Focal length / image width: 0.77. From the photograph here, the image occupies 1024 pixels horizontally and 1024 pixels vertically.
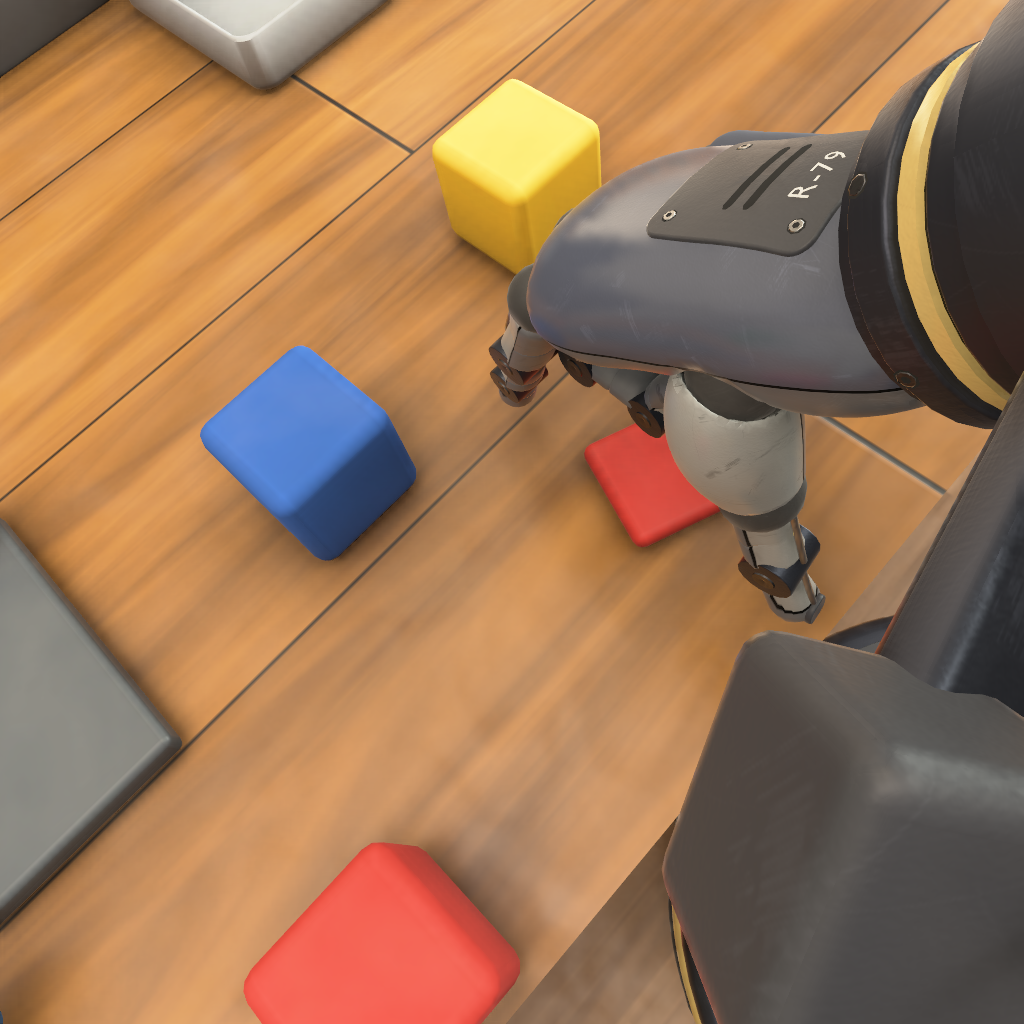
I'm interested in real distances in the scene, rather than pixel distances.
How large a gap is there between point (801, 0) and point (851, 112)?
0.258 feet

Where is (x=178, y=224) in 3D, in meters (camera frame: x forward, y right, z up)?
(0.380, -0.158, 0.136)

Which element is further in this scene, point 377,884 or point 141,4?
point 141,4

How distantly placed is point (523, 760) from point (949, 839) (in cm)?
22.2

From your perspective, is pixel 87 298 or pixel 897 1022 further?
pixel 87 298

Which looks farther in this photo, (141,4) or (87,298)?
(141,4)

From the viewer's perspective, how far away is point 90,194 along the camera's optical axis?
0.40 metres

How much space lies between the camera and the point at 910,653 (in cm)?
6.5

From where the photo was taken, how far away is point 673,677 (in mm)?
264

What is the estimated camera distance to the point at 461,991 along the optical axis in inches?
7.52

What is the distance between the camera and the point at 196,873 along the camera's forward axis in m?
0.26

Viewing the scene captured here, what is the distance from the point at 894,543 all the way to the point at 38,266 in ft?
1.29

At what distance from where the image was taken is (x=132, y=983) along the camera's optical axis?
9.74 inches

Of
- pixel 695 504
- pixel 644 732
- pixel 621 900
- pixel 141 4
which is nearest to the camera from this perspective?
pixel 644 732

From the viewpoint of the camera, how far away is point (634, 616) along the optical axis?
0.27m

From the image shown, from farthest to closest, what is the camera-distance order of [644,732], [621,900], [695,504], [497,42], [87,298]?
[621,900] > [497,42] > [87,298] > [695,504] > [644,732]

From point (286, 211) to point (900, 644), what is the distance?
369 millimetres

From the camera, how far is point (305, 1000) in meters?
0.20

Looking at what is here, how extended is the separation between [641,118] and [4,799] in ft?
1.22

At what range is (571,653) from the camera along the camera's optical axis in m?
0.27

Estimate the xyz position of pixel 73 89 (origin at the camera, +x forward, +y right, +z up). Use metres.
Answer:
(0.432, -0.237, 0.228)

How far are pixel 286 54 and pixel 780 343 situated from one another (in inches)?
14.33

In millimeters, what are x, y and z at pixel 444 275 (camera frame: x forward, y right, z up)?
(346, -29, 102)
